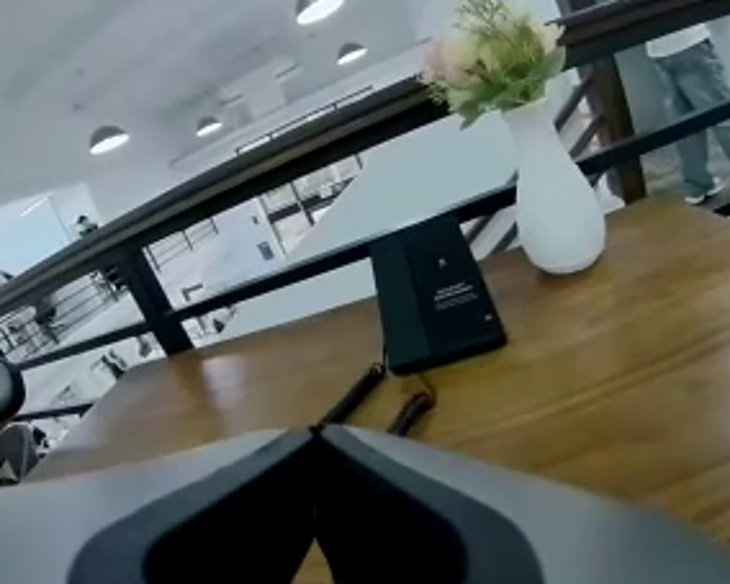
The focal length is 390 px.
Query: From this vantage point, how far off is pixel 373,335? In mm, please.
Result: 603 millimeters
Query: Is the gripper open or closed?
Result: The gripper looks closed, with its two fingers meeting at the tips.
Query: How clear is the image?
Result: The image is brightly lit but somewhat soft and blurry, especially in the background.
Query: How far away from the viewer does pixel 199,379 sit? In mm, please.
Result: 671 millimeters
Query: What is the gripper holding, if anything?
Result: Nothing that can be seen
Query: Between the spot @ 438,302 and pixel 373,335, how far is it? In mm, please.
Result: 150 millimeters
